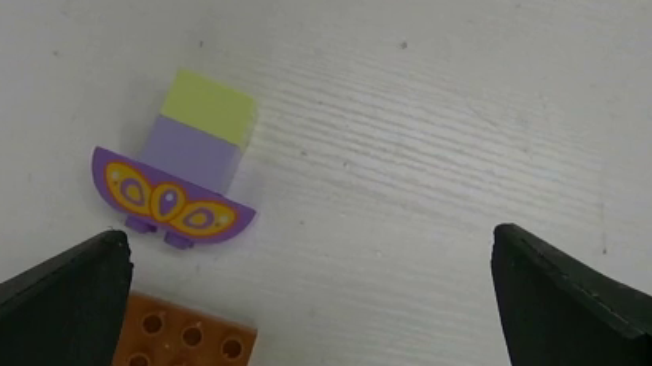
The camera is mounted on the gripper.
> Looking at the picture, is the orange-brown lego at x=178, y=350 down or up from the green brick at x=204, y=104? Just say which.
Down.
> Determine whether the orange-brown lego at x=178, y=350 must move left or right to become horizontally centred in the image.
Right.
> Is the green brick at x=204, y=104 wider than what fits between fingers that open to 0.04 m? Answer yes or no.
No.
